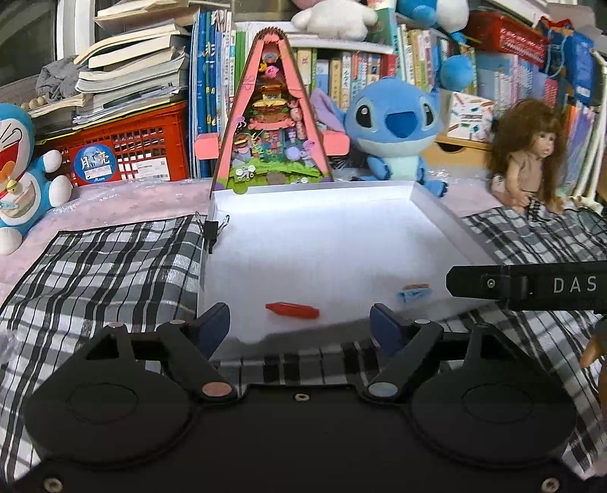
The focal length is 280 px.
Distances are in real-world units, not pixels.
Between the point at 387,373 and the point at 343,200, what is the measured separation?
0.34 meters

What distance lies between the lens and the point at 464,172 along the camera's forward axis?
1.659 ft

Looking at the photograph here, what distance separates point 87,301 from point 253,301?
17.7 centimetres

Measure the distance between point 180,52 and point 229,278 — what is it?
0.36 meters

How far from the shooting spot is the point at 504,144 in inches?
17.32

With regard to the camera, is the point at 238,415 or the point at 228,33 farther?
the point at 228,33

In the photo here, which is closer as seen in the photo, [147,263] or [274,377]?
[274,377]

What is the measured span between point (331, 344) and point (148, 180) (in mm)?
411

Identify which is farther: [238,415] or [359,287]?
[359,287]

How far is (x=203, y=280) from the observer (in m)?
0.23

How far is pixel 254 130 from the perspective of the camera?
1.216 ft

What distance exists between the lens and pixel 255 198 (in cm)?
37.1

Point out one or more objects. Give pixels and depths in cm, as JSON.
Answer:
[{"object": "doll", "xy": [527, 152], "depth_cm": 40.9}, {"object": "black binder clip", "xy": [211, 231], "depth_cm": 28.3}, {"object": "blue plush", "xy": [395, 129], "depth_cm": 36.0}, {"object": "white tray", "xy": [323, 197], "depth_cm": 38.6}, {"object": "pink triangular toy house", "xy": [271, 125], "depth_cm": 36.3}, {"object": "small clip", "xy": [292, 310], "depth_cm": 23.5}]

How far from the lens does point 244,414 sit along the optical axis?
51 millimetres

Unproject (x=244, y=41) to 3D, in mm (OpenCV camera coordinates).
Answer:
(-93, -322, 375)

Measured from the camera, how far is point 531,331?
21.1cm

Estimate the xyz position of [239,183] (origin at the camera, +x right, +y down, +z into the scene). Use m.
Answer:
(-0.089, -0.080, 0.398)

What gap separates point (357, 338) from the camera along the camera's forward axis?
211mm
